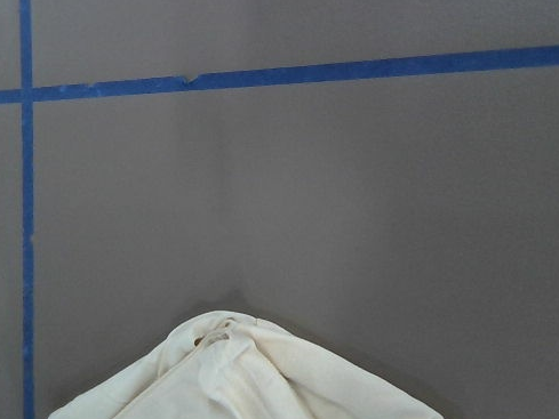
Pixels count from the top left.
- the surface at 22,50 distance to camera: 36.8 cm
- the surface at 56,63 observed depth: 35.9 cm
- distance camera to the surface at 69,383: 37.0 cm
- the surface at 478,370 depth: 28.6 cm
